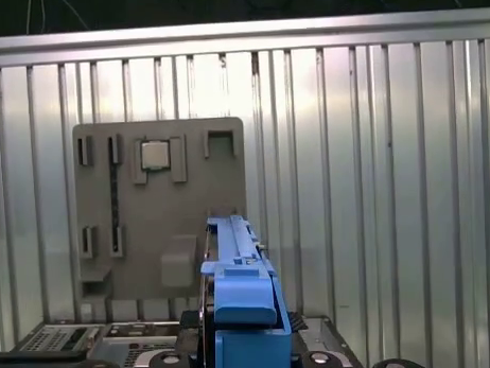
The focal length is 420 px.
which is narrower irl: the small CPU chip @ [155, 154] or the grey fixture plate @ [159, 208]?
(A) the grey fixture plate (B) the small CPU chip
(B) the small CPU chip

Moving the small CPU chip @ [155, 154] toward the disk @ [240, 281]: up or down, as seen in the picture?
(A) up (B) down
(B) down

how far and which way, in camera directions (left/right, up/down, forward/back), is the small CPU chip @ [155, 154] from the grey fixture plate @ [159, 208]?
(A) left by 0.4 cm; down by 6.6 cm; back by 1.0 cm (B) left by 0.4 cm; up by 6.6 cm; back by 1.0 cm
(B) left by 0.4 cm; up by 6.6 cm; back by 1.0 cm

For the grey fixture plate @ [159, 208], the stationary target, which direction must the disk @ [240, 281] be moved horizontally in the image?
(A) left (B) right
(A) left

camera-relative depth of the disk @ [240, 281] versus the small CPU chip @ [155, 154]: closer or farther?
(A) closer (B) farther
(A) closer

